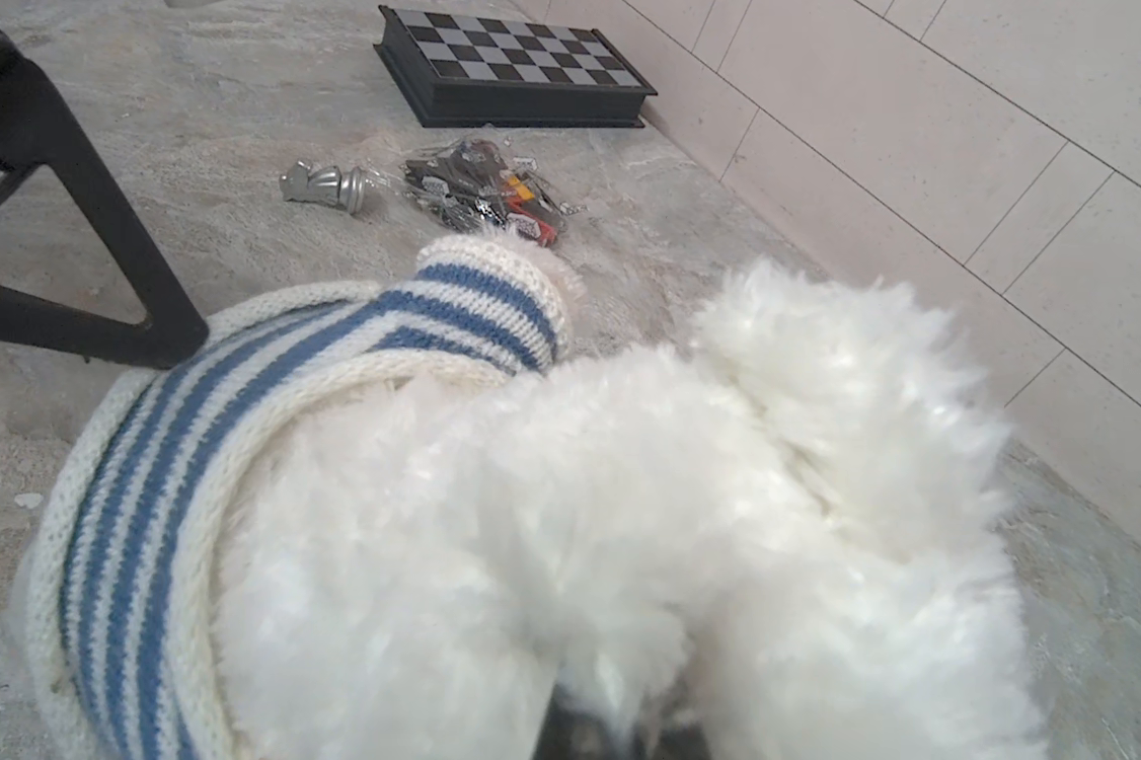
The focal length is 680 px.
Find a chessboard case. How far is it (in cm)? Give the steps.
Pixel: (473, 68)
Edges: (384, 64), (655, 93)
Span in pixels = sqrt((655 - 384)**2 + (93 - 64)**2) = 273 px
Real span ~ 26.0 cm
Depth = focal length * real span / span in pixels = 680 * 26.0 / 273 = 64.8 cm
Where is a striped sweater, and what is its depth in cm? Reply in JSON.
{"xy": [473, 321], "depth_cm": 15.4}
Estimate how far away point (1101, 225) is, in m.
0.519
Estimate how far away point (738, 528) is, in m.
0.090
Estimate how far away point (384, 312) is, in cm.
14.9
